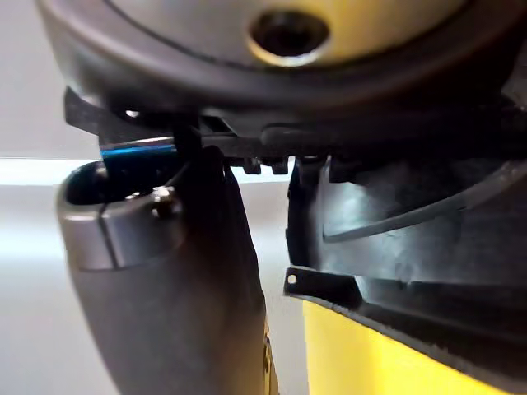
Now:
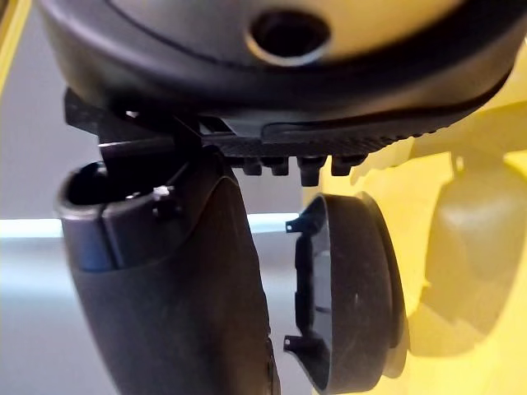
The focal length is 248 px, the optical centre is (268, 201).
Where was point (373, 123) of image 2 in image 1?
on the gripper
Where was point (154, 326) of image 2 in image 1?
on the gripper
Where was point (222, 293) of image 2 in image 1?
on the gripper
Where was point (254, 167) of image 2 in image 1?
on the gripper
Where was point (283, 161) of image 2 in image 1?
on the gripper
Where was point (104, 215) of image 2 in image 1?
on the gripper
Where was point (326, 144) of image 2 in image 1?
on the gripper
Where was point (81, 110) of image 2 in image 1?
on the gripper
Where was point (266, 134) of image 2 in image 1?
on the gripper
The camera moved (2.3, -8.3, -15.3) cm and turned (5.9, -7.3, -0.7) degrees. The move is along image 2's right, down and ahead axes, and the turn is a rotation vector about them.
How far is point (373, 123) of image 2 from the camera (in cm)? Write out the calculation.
Match in image 1: it moves with the camera, so can't triangulate
Estimated depth ≈ 6.1 cm
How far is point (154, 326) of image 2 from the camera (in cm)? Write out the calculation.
Match in image 1: it moves with the camera, so can't triangulate
Estimated depth ≈ 5.4 cm
